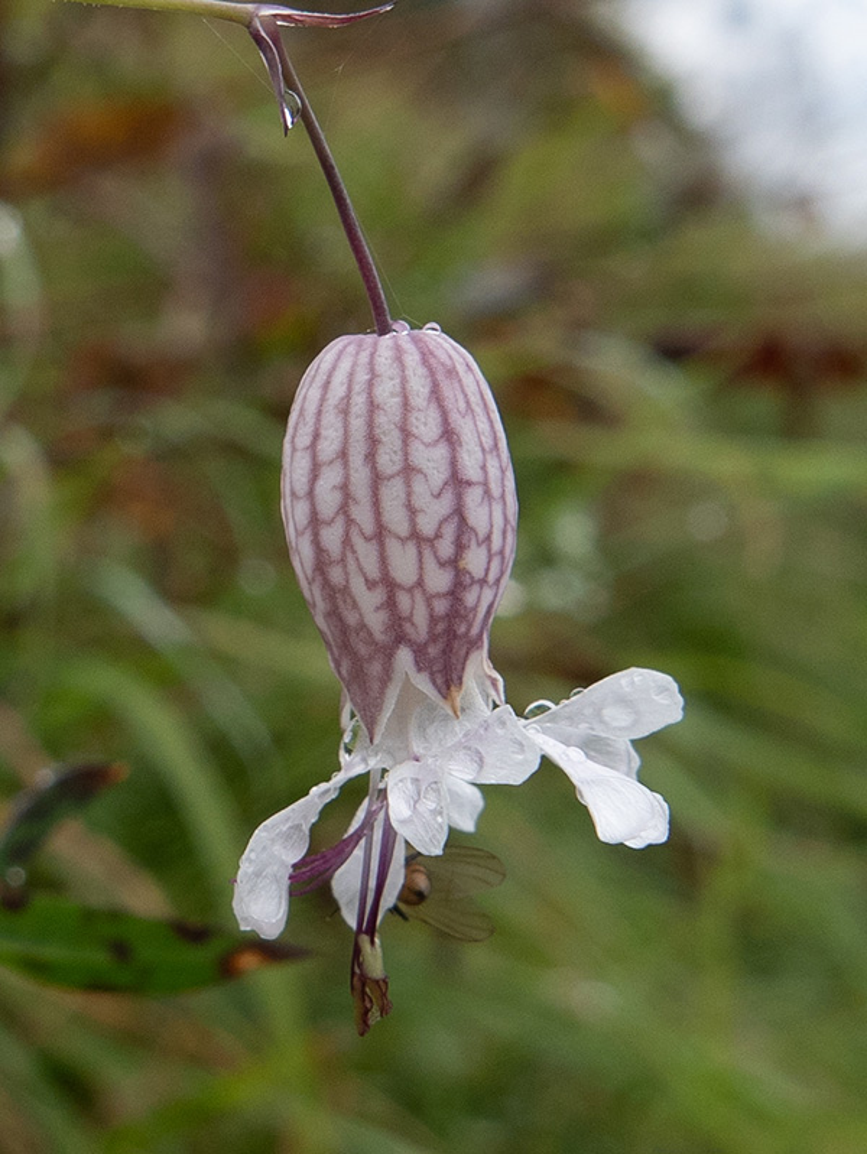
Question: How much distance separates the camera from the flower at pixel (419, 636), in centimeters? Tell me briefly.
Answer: Around 8.2 cm.

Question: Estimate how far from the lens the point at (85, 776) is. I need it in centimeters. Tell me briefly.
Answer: Estimated at 9.0 cm.

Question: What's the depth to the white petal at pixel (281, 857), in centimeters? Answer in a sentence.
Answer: It's 7.5 cm away.

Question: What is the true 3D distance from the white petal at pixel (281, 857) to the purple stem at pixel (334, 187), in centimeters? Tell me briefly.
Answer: Best guess: 2.7 cm.

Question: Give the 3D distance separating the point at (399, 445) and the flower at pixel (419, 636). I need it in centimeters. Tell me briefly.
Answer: ~0.8 cm

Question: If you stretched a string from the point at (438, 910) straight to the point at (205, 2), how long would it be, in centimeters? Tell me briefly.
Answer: Somewhere around 4.1 cm.

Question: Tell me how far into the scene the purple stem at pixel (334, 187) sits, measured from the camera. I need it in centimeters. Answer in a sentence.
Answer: The purple stem at pixel (334, 187) sits about 7.8 cm away.

